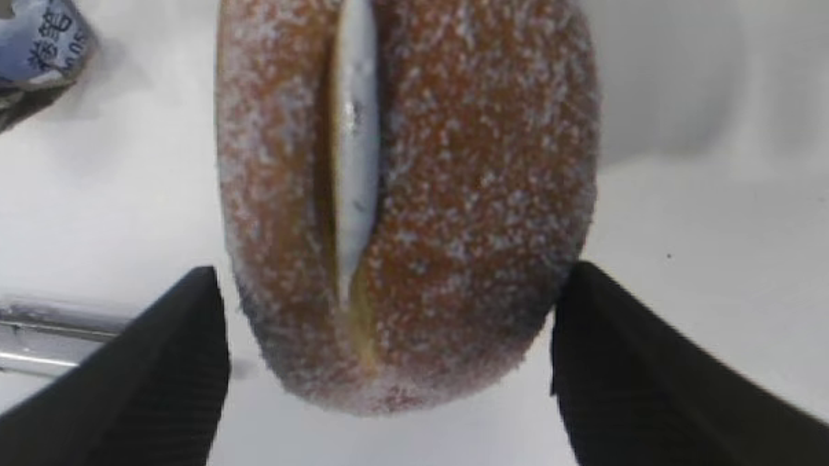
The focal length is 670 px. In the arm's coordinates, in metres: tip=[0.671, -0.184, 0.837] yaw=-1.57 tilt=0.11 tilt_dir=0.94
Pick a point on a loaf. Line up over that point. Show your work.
Loaf: pixel (458, 113)
Spot straight below the gripper: (385, 282)
Error right in the image: about 0.011 m
Error up in the image: about 0.038 m
Image right, in the arm's axes = (cos(yaw), sin(yaw)) = (cos(-1.57), sin(-1.57)) = (0.001, -1.000)
Image up, in the arm's axes = (-sin(yaw), cos(yaw)) = (1.000, 0.001)
Move = error right * image right + error up * image up = 0.011 * (0.001, -1.000) + 0.038 * (1.000, 0.001) = (0.038, -0.011) m
Target = tip + move = (0.671, -0.184) + (0.038, -0.011) = (0.709, -0.195) m
Length of the move = sqrt(0.038^2 + (-0.011)^2) = 0.040 m
Lined up before moving (within 0.02 m)? 0.040 >= 0.02, so no
